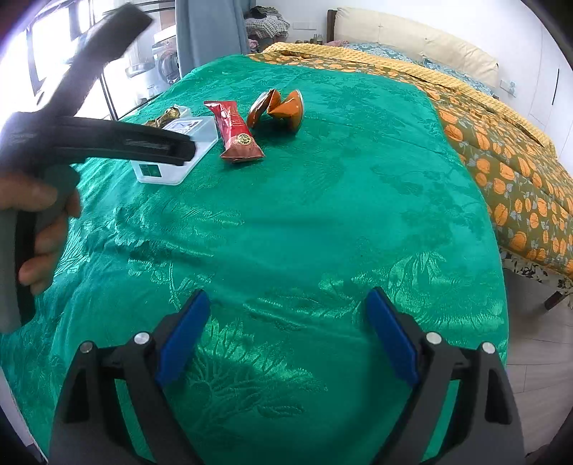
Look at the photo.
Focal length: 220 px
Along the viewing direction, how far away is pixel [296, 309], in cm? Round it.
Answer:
11 centimetres
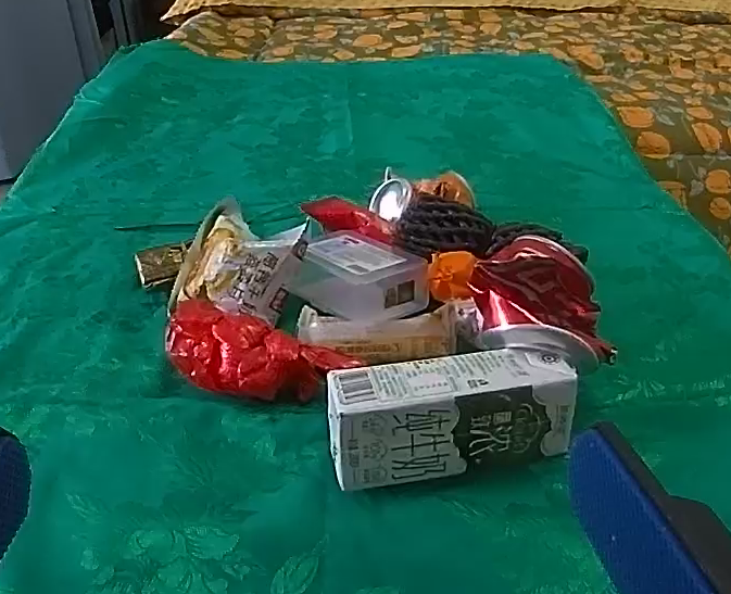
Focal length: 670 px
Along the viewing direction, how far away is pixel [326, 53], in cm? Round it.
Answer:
99 centimetres
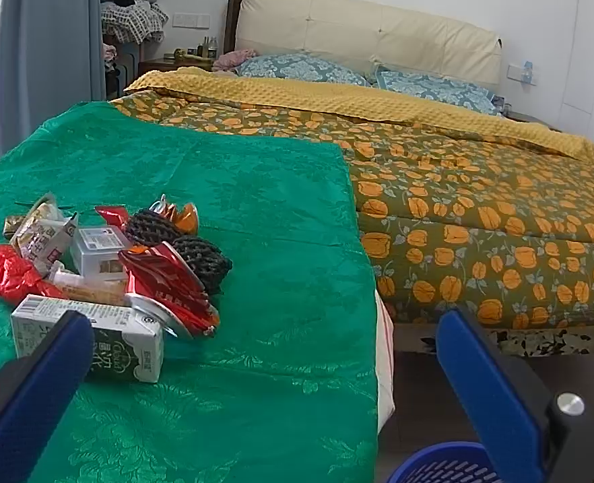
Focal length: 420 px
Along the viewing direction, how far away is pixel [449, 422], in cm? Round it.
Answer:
87 centimetres
